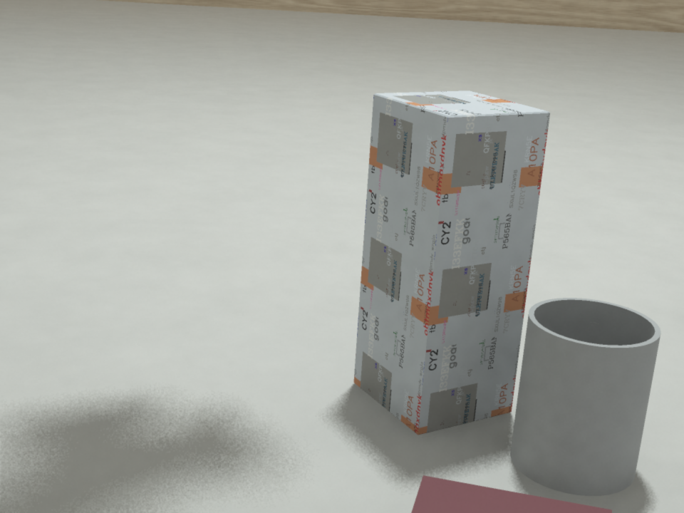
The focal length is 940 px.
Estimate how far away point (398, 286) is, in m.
0.554
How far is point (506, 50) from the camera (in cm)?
277.0
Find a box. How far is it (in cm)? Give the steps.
Pixel: (447, 254)
Opposite edges: (439, 429), (462, 91)
Span in pixels = √((462 - 439)² + (429 - 91)²) = 339 px
Real span ≈ 20.4 cm
Distance = focal length · real span / span in pixels = 940 · 20.4 / 339 = 56.6 cm
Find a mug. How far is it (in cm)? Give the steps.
Pixel: (583, 395)
Opposite edges: (566, 492), (598, 301)
Span in pixels = √((598 - 566)² + (492 - 301)²) = 194 px
Real span ≈ 11.0 cm
Distance = focal length · real span / span in pixels = 940 · 11.0 / 194 = 53.3 cm
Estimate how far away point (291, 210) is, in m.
1.000
